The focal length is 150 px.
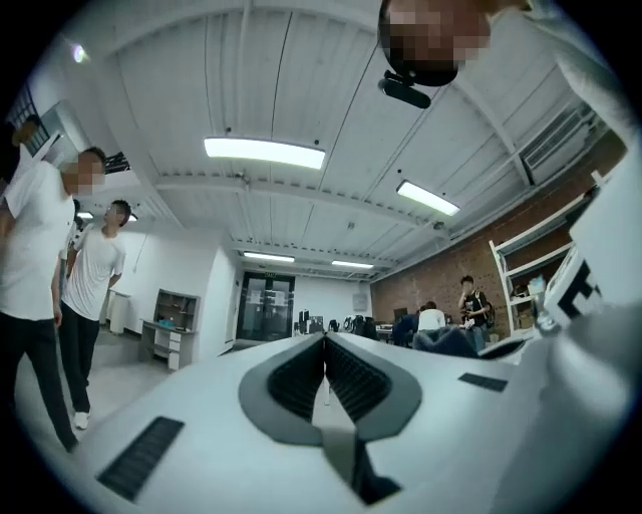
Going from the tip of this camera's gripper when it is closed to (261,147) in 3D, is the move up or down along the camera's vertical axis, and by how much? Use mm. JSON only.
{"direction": "up", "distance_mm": 1061}

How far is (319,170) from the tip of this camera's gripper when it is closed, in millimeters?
2099

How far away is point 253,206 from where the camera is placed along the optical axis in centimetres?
244.6

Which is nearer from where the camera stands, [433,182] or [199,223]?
[433,182]

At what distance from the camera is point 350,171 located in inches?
71.93

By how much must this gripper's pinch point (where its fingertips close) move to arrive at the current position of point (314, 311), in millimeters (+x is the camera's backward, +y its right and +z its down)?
(-4597, -246, 1689)

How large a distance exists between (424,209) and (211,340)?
15.810 feet

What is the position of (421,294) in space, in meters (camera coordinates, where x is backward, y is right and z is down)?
(-3.502, 2.638, 0.972)

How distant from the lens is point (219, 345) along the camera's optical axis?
273.4 centimetres

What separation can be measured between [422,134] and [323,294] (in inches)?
186.17

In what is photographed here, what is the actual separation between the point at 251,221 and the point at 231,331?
323.2 cm

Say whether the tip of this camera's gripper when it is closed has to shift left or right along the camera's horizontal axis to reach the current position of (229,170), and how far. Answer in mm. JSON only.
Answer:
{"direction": "left", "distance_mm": 1293}

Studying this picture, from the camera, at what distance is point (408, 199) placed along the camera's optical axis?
221.4 cm

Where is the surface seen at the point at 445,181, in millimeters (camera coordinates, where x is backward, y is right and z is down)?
(-1769, 1892, -1173)

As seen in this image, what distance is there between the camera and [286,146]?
1151 millimetres

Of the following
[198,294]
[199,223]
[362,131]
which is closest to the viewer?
[362,131]

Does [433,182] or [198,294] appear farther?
[198,294]

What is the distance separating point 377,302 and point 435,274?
2463 mm

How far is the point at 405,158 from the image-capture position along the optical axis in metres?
1.565

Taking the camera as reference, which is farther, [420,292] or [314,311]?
[314,311]

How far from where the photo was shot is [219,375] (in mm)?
58

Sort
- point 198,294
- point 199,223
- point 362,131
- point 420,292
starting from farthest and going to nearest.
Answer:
point 420,292
point 199,223
point 198,294
point 362,131

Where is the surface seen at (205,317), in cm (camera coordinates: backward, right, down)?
(-220.0, -208.9, 107.3)

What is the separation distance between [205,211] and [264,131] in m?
2.054

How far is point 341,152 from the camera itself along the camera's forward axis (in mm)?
1578

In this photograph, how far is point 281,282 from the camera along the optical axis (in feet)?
16.524

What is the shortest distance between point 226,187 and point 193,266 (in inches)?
67.10
